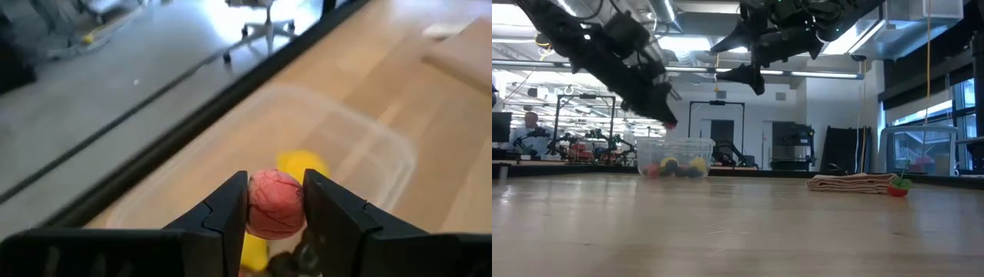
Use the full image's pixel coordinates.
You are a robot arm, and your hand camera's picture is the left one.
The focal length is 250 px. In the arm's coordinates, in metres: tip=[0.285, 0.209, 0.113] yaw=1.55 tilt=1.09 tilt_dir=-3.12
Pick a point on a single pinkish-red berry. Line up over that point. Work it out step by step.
Single pinkish-red berry: at (274, 203)
Going straight down, the gripper lands at: (271, 184)
Error right in the image: about 0.000 m
Error up in the image: about -0.011 m
Image right, in the arm's axes = (cos(yaw), sin(yaw)) = (cos(1.55), sin(1.55)) = (0.021, 1.000)
Image up, in the arm's axes = (-sin(yaw), cos(yaw)) = (-1.000, 0.021)
Move = error right * image right + error up * image up = 0.000 * (0.021, 1.000) + (-0.011) * (-1.000, 0.021) = (0.011, 0.000) m
Goal = tip + move = (0.285, 0.209) + (0.011, 0.000) = (0.296, 0.209) m
Distance to move = sqrt(0.011^2 + 0.000^2) = 0.011 m
Already lined up (within 0.02 m)? 0.011 < 0.02, so yes
